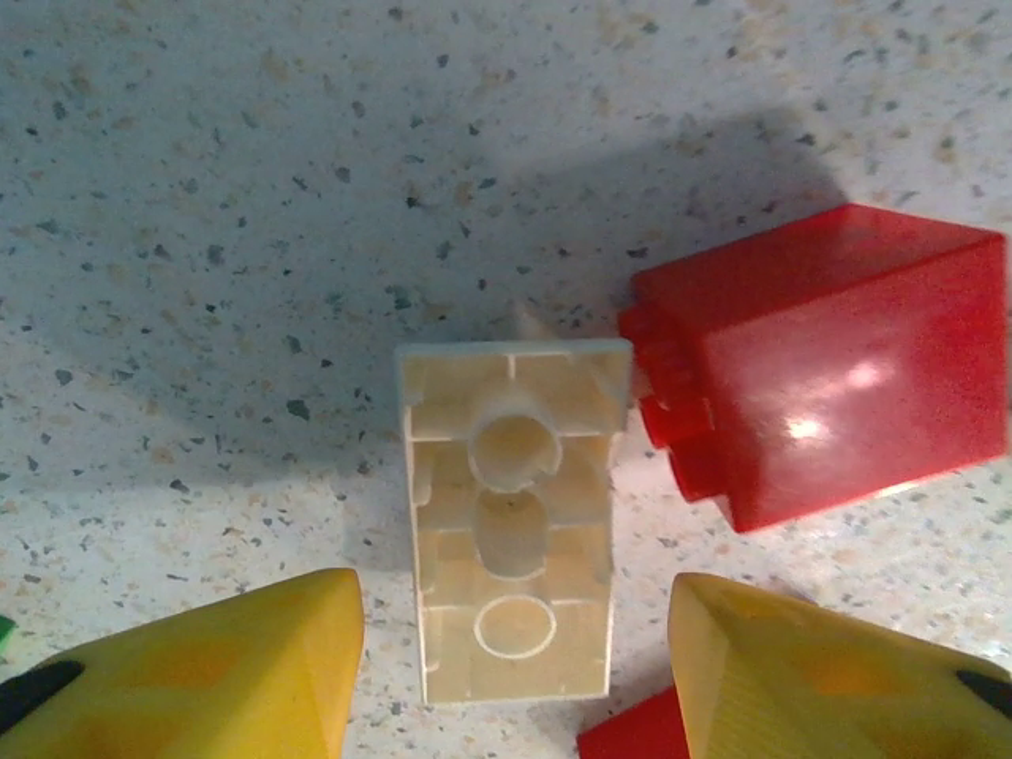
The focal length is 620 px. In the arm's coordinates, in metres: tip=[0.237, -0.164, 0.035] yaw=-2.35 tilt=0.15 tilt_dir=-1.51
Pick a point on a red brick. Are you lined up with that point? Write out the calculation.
Red brick: at (823, 370)
Where the gripper would land: (511, 585)
Offset right in the image ≈ 0.038 m
Offset up in the image ≈ 0.038 m
Image right, in the arm's axes = (cos(yaw), sin(yaw)) = (cos(-2.35), sin(-2.35)) = (-0.703, -0.711)
Image up, in the arm's axes = (-sin(yaw), cos(yaw)) = (0.711, -0.703)
Move = offset right * image right + offset up * image up = 0.038 * (-0.703, -0.711) + 0.038 * (0.711, -0.703) = (0.000, -0.054) m
Goal = tip + move = (0.237, -0.164) + (0.000, -0.054) = (0.237, -0.218) m
Distance to move = sqrt(0.000^2 + (-0.054)^2) = 0.054 m
Lined up (within 0.02 m)? 0.054 >= 0.02, so no
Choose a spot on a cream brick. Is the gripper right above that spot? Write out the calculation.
Cream brick: at (514, 522)
Where the gripper would land: (511, 585)
Offset right in the image ≈ 0.001 m
Offset up in the image ≈ 0.011 m
Image right, in the arm's axes = (cos(yaw), sin(yaw)) = (cos(-2.35), sin(-2.35)) = (-0.703, -0.711)
Image up, in the arm's axes = (-sin(yaw), cos(yaw)) = (0.711, -0.703)
Move = offset right * image right + offset up * image up = 0.001 * (-0.703, -0.711) + 0.011 * (0.711, -0.703) = (0.007, -0.008) m
Goal = tip + move = (0.237, -0.164) + (0.007, -0.008) = (0.244, -0.172) m
Distance to move = sqrt(0.007^2 + (-0.008)^2) = 0.011 m
Lined up (within 0.02 m)? 0.011 < 0.02, so yes
